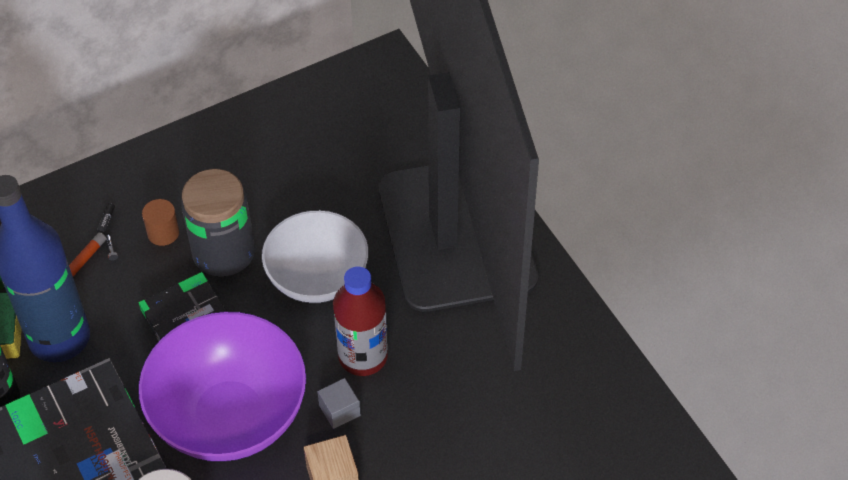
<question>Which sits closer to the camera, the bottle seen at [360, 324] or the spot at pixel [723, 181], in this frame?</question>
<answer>The bottle seen at [360, 324].</answer>
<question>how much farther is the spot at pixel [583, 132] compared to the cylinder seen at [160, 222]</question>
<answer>3.8 feet.</answer>
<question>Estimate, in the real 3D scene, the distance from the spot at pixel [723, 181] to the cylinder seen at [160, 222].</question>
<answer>4.7 feet.</answer>
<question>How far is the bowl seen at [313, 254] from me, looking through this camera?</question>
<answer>6.5 feet.</answer>
